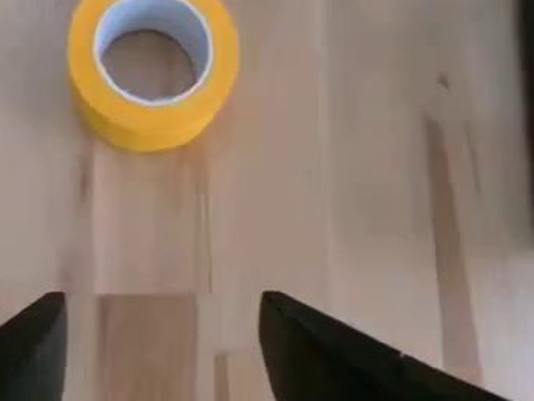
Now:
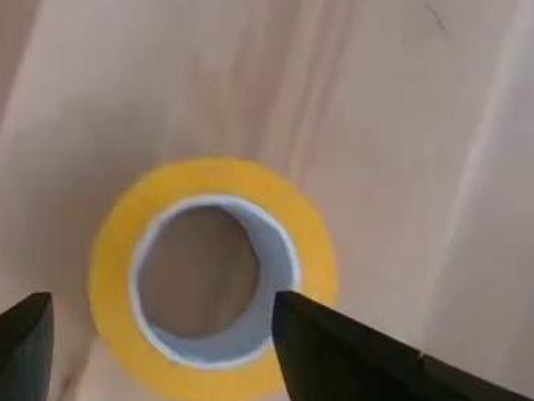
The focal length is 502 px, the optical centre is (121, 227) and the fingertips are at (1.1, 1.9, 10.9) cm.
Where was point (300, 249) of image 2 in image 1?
[204, 14]
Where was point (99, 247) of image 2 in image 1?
[70, 46]
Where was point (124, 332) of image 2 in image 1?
[106, 99]
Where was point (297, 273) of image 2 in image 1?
[210, 39]
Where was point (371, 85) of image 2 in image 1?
out of view
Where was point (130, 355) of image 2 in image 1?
[120, 113]
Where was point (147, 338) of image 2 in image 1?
[122, 95]
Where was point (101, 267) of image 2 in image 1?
[75, 61]
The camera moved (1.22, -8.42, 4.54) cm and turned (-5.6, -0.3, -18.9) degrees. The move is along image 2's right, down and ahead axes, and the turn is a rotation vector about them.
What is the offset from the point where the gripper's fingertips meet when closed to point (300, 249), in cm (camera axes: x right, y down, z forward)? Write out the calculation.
Same point in image 1: (204, 14)
Lens distortion: small
Corrected for the turn = (204, 14) rotated by (5.6, 0.3, 18.9) degrees = (286, -5)
Disparity in y = -5 - 249 = -254 px
Pixels from centre = -5 - 227 = -232 px
Depth = (focal length * move down - pixels from centre * move ahead) / disparity = (502 * (-8.42) - (-232) * 4.54) / (-254) = (-4226.84 - (-1053.28)) / (-254) = -3173.56 / (-254) = 12.5 cm
Right of the camera = (x - centre x) * depth / focal length = (300 - 121) * 12.5 / 502 = 4.5 cm
Down from the camera = (y - centre y) * depth / focal length = (249 - 227) * 12.5 / 502 = 0.5 cm
Offset = (right, down, depth) - fingertips = (4.5, 0.5, 12.5) - (1.1, 1.9, 10.9) = (3.4, -1.4, 1.6) cm
Would the fingertips close on that exact spot? no
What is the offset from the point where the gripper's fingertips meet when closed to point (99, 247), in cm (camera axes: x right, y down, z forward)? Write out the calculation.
Same point in image 1: (70, 46)
Lens distortion: small
Corrected for the turn = (70, 46) rotated by (5.6, 0.3, 18.9) degrees = (143, -18)
Disparity in y = -18 - 247 = -265 px
Pixels from centre = -18 - 227 = -245 px
Depth = (focal length * move down - pixels from centre * move ahead) / disparity = (502 * (-8.42) - (-245) * 4.54) / (-265) = (-4226.84 - (-1112.3)) / (-265) = -3114.54 / (-265) = 11.8 cm
Right of the camera = (x - centre x) * depth / focal length = (99 - 121) * 11.8 / 502 = -0.5 cm
Down from the camera = (y - centre y) * depth / focal length = (247 - 227) * 11.8 / 502 = 0.5 cm
Offset = (right, down, depth) - fingertips = (-0.5, 0.5, 11.8) - (1.1, 1.9, 10.9) = (-1.6, -1.4, 0.9) cm
Would the fingertips close on that exact spot? maybe
